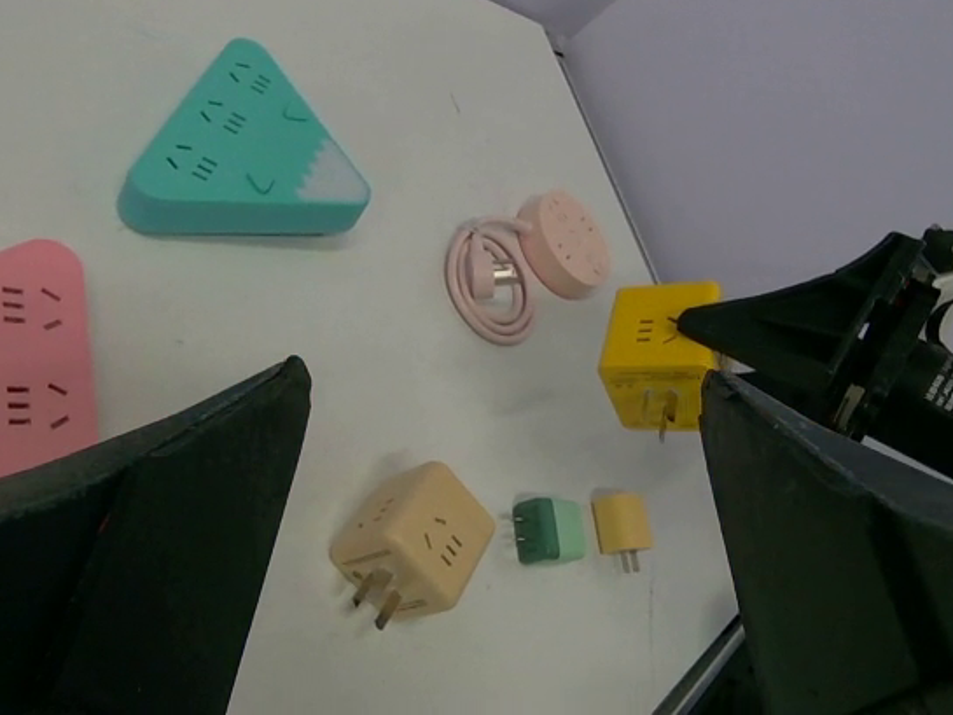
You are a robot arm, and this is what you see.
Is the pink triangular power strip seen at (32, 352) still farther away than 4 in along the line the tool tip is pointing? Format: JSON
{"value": false}
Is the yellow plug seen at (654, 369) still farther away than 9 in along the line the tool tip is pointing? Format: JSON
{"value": false}
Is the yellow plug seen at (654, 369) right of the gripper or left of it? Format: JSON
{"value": "right"}
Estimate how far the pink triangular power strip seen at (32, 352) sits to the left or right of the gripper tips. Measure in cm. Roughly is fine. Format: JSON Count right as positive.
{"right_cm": -19}
